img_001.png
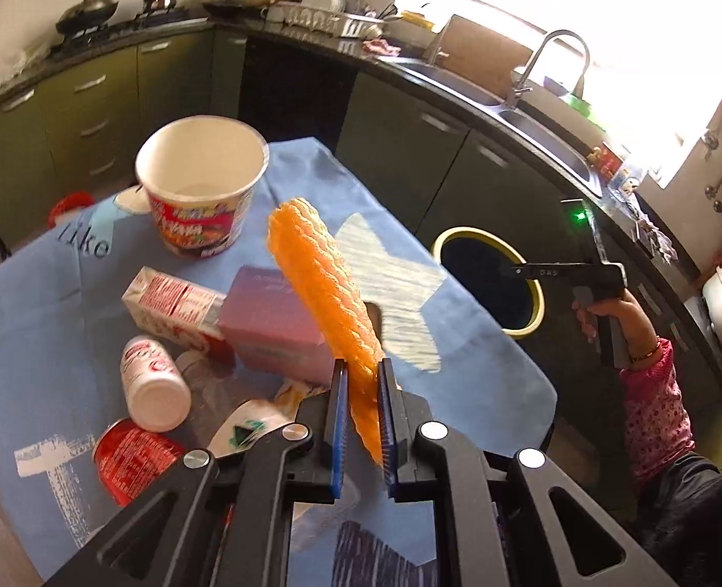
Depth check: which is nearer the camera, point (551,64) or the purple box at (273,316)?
the purple box at (273,316)
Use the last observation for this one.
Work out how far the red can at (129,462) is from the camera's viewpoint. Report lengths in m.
0.145 meters
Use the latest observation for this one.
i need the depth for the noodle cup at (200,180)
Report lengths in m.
0.328 meters
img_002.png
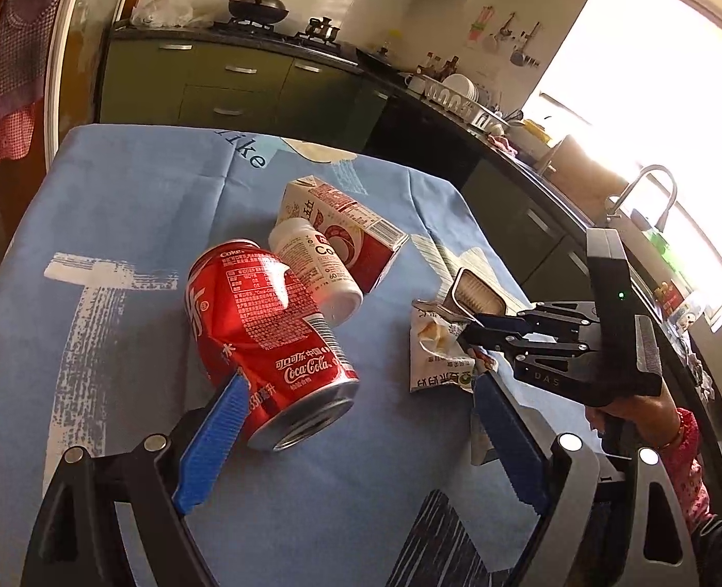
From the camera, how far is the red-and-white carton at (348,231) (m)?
0.262 meters
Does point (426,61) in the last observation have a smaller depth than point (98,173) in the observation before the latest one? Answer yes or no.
no
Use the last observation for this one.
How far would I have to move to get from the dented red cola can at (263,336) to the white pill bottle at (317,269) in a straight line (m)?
0.075 meters
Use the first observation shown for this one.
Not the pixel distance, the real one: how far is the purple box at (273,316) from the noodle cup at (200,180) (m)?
0.239 meters
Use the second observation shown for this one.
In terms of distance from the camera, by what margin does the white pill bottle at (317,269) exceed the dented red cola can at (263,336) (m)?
0.063 meters
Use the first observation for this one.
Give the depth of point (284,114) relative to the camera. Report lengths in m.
1.100 meters
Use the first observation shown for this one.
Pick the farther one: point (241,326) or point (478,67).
point (478,67)
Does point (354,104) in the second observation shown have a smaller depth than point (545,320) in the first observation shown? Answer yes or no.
no
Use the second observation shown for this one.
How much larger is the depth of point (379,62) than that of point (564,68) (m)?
0.378 meters
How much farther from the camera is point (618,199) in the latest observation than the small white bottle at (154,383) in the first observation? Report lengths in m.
0.750 meters
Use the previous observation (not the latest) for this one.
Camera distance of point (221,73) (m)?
1.150 meters
